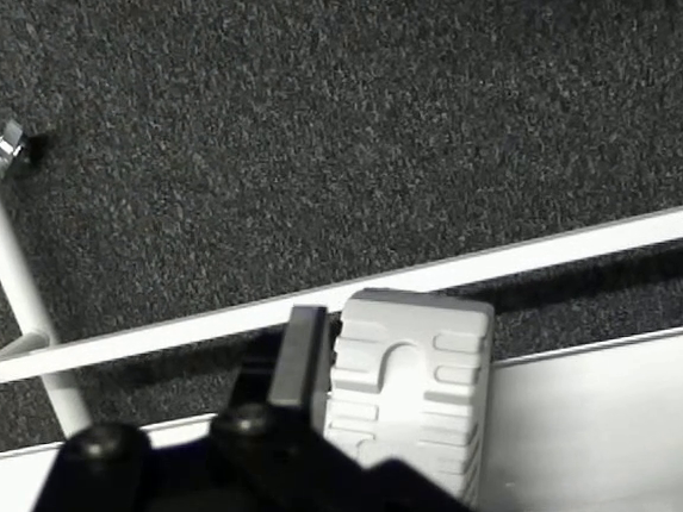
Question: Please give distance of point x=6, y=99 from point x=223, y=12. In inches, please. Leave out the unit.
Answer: 12.1

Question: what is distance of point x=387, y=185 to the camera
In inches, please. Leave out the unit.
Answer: 40.0

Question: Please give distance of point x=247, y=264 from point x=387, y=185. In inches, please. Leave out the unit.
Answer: 8.2

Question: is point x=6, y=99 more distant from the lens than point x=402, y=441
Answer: Yes.

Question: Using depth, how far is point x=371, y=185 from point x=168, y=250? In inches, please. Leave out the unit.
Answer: 10.9

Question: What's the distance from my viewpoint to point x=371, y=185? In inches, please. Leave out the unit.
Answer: 40.2

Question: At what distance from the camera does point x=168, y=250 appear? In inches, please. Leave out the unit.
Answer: 43.5

